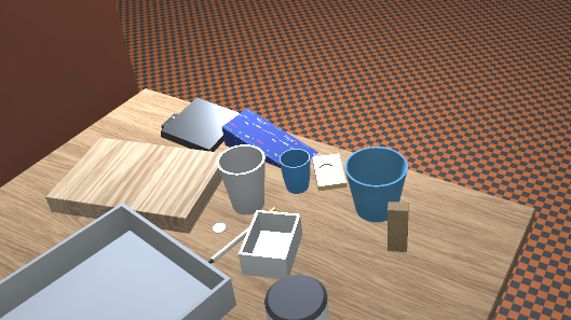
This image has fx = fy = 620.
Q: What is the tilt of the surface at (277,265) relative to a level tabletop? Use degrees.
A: 90 deg
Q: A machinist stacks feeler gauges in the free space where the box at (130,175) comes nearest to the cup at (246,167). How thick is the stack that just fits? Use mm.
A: 34 millimeters
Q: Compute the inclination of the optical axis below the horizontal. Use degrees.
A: 38 deg
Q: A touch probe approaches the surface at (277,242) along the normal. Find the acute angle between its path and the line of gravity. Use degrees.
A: 0 deg
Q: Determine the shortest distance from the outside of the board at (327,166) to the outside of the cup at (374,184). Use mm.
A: 32 millimeters
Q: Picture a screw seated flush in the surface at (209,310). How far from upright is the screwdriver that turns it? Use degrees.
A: 90 deg
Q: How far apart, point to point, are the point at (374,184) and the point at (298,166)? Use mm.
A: 118 millimeters
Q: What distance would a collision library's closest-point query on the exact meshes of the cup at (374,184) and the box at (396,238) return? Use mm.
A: 28 millimeters
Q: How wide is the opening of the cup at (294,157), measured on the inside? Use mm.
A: 43 millimeters
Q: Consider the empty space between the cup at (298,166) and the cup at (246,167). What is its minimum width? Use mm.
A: 28 millimeters
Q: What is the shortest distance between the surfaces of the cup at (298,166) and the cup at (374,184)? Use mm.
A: 68 millimeters
